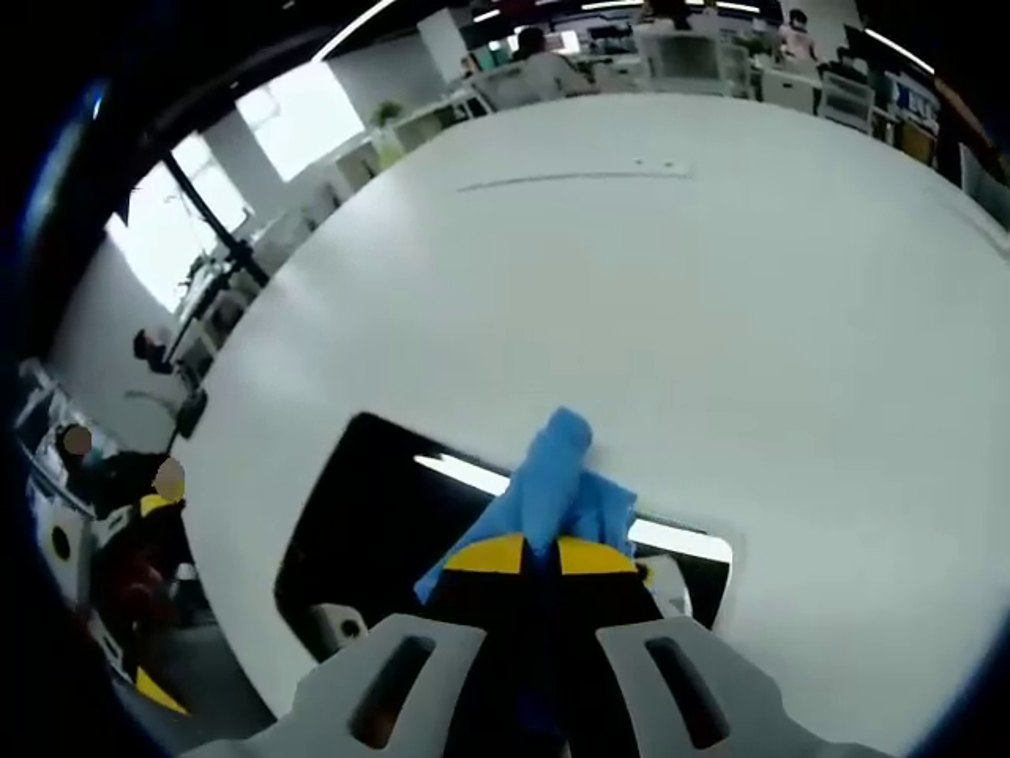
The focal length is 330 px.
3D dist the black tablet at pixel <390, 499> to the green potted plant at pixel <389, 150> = 398.8 centimeters.
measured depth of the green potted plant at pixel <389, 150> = 278.2 centimeters.
